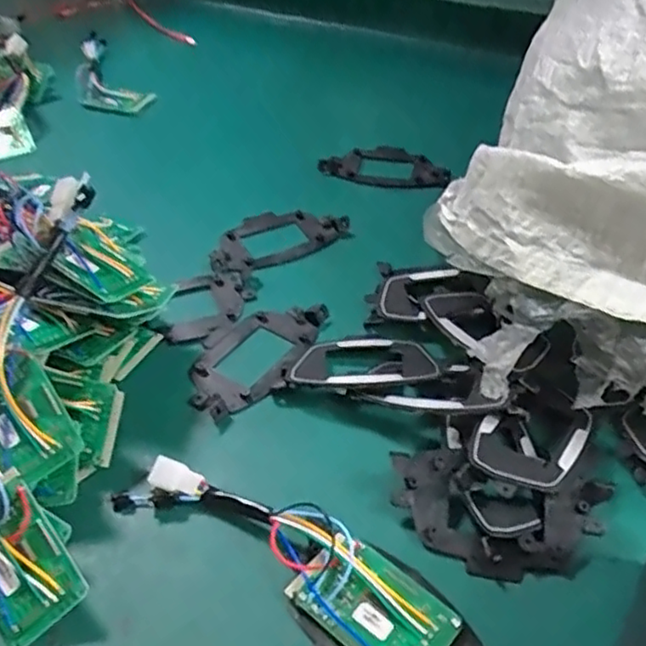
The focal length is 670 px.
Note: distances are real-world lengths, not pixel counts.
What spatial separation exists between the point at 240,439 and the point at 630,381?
245mm

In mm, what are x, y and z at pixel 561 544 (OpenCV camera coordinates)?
(133, 124, 374)

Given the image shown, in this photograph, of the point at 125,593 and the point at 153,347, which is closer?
the point at 125,593

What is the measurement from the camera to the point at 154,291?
1.561 ft

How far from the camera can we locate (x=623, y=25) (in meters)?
0.41

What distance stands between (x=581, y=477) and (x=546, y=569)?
2.25 inches

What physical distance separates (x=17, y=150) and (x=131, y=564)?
54.6 centimetres

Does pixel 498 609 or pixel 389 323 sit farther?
pixel 389 323

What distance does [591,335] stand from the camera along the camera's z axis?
41.2 centimetres

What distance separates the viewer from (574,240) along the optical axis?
421mm

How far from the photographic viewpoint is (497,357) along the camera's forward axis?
1.391 feet

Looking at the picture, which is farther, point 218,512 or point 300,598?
point 218,512

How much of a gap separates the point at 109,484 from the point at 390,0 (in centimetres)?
150.8

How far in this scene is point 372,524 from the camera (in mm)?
392

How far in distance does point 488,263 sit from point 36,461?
12.35 inches

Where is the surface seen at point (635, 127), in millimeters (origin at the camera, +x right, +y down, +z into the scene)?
(185, -116, 395)

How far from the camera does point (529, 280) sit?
42.9cm

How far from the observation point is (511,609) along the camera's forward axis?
1.164ft

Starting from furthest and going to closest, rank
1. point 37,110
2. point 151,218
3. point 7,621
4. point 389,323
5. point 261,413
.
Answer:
point 151,218
point 37,110
point 389,323
point 261,413
point 7,621

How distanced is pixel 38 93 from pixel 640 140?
0.66 meters

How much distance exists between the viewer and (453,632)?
0.34 m

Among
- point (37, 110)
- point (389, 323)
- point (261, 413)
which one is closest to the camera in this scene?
point (261, 413)

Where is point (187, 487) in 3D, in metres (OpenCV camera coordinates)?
(-0.081, 0.098, 0.398)
